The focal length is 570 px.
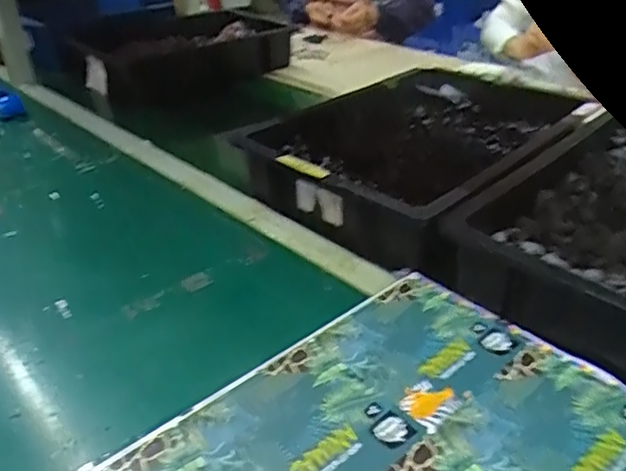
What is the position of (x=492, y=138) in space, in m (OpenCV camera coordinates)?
(0.274, -0.147, 0.877)

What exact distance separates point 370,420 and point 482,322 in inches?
6.41

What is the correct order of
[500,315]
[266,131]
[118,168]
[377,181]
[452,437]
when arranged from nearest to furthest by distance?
[452,437] → [500,315] → [377,181] → [266,131] → [118,168]

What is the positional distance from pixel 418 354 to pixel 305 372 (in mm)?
103

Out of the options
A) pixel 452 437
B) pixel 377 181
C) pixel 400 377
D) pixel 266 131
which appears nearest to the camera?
pixel 452 437

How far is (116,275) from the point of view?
0.966 meters

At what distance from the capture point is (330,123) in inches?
33.54

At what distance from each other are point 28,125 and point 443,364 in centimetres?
90.2

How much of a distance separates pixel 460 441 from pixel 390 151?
0.456 meters

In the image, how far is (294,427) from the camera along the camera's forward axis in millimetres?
450

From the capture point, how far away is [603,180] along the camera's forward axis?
26.87 inches

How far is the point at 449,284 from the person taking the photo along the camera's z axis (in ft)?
1.963

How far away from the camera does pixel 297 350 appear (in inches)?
20.51

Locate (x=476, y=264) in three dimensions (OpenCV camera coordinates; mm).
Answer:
(156, 28, 546)

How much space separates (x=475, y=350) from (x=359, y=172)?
29.0cm

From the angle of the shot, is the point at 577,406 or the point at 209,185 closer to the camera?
the point at 577,406

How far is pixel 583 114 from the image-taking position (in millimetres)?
778

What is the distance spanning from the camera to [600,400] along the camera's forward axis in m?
0.465

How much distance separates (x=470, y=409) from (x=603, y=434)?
3.87 inches

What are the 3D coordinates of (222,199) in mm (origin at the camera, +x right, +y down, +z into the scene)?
(-133, -53, 848)

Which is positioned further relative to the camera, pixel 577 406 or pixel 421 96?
pixel 421 96

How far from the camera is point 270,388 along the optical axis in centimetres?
48.3
